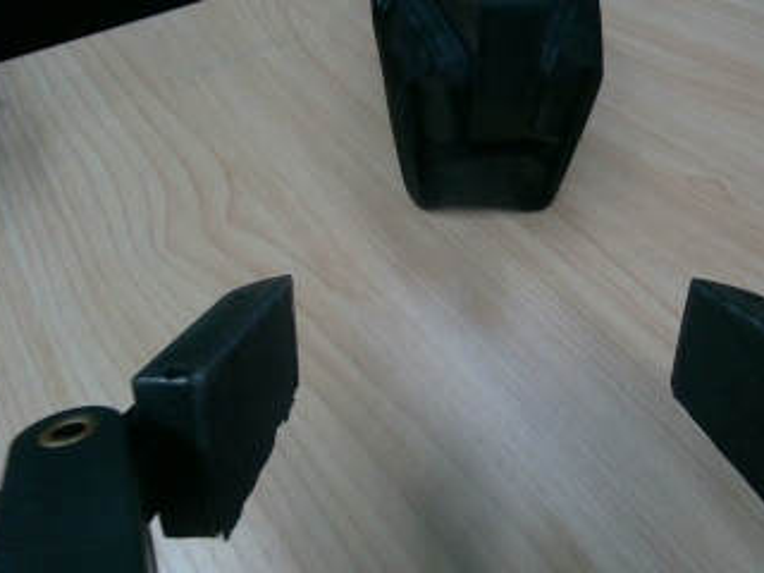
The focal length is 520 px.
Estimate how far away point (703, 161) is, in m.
0.225
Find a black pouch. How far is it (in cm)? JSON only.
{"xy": [485, 101], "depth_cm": 16.0}
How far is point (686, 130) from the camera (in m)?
0.240
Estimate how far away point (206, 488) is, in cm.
6.7
